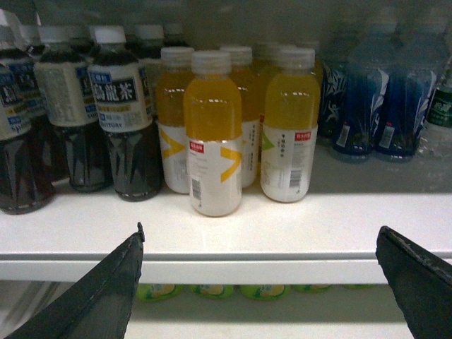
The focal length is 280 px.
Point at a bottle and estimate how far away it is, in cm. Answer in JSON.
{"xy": [212, 102], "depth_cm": 28.0}
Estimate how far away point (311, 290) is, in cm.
51.5
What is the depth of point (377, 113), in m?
0.44
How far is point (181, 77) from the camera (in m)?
0.32
